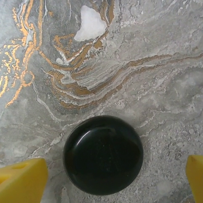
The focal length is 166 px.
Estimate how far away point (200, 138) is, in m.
0.125
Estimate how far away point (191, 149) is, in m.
0.125
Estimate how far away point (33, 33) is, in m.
0.098
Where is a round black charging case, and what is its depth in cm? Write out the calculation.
Pixel: (102, 154)
Endpoints: (74, 184), (131, 126)
Apparent size = √((131 - 74)² + (184 - 126)²) = 81 px
True size ≈ 4.9 cm
Distance = focal length × true size / apparent size = 166 × 4.9 / 81 = 10.0 cm
